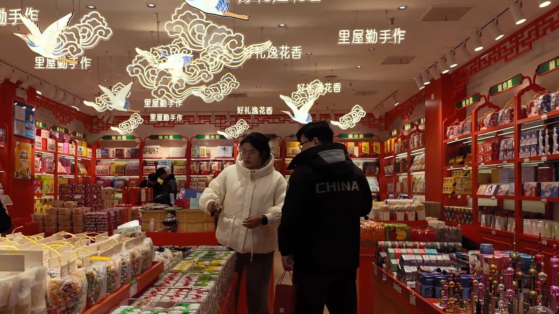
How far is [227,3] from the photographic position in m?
3.38

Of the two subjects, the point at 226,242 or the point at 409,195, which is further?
the point at 409,195

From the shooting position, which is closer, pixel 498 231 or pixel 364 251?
pixel 364 251

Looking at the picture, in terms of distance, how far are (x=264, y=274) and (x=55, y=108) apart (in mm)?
9382

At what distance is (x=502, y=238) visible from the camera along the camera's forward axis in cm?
618

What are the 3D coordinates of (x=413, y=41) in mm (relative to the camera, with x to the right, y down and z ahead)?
(1953, -1695, 6943)

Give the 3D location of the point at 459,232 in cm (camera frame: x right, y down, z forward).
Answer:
(184, 79, 481)

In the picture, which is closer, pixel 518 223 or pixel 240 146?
pixel 240 146

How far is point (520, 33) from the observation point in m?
6.38

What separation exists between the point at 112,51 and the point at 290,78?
345 centimetres

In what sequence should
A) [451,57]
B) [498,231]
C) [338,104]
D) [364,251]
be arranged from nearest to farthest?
[364,251], [498,231], [451,57], [338,104]

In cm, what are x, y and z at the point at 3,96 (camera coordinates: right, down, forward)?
(-534, -116, 837)

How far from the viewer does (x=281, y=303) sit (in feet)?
10.3

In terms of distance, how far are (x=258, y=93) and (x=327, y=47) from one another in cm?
356

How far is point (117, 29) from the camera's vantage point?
6238mm

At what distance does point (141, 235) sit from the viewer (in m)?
2.70

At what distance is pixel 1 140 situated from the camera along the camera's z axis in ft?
26.4

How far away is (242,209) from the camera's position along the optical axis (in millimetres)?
3496

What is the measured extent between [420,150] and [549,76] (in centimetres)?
368

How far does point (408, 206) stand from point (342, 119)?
11.6 feet

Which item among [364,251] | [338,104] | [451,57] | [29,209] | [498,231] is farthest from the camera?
[338,104]

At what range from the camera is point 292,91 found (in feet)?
33.9

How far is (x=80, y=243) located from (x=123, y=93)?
4.70 metres
